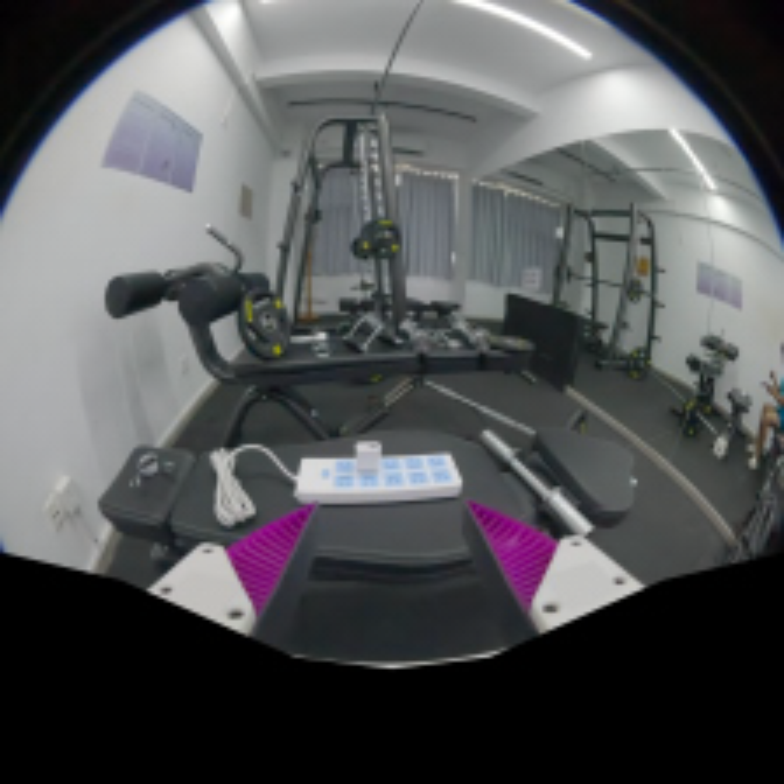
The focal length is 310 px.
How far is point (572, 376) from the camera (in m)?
2.358
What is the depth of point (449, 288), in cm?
488.4
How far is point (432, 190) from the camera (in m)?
4.093
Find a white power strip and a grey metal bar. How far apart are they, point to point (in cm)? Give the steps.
White power strip: pixel (379, 477), depth: about 53.7 cm
Grey metal bar: pixel (533, 481), depth: about 62.7 cm
Difference in the image plane: about 34.9 cm
Depth difference = 62.7 - 53.7 = 9.0 cm
Distance = sqrt(difference in the image plane^2 + depth difference^2) = sqrt(34.9^2 + 9.0^2) = 36.0 cm
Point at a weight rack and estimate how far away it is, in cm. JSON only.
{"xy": [397, 274], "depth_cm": 227.5}
